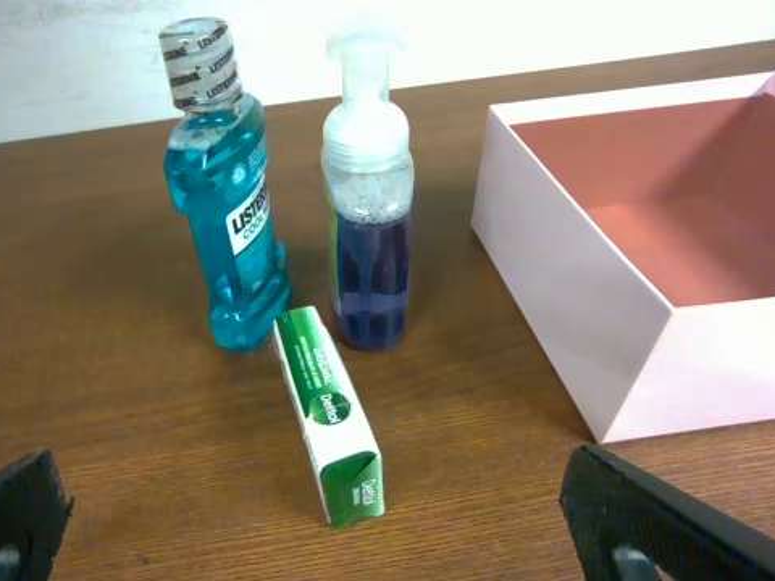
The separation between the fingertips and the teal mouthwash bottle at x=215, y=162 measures one hundred seventy-five millimetres.
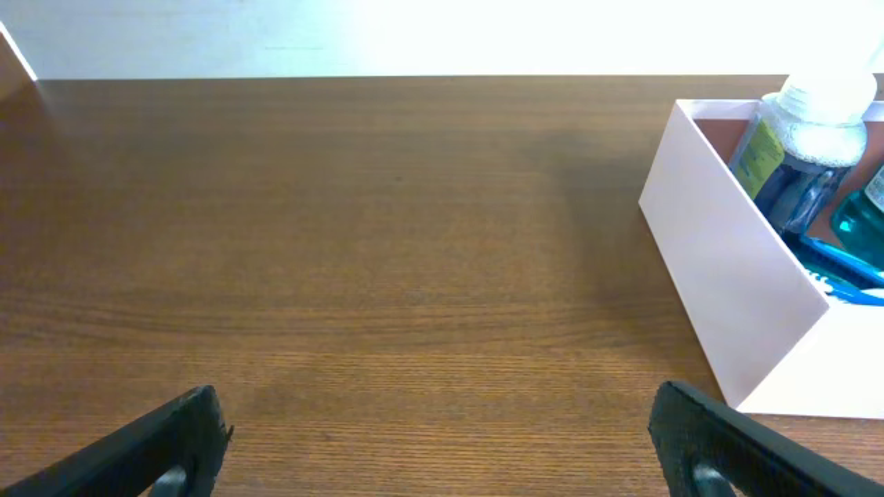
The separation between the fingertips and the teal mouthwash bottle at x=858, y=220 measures three hundred ninety-three millimetres.
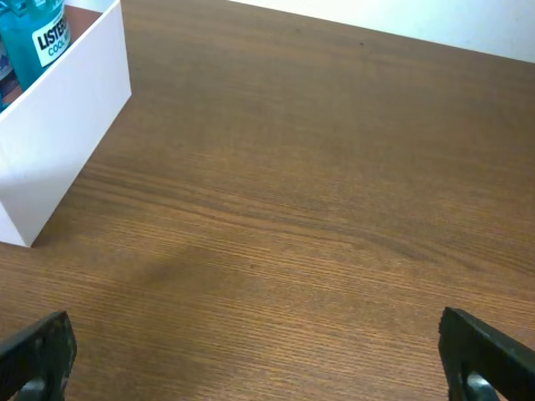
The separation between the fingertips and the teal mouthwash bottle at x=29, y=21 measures two hundred forty-seven millimetres.
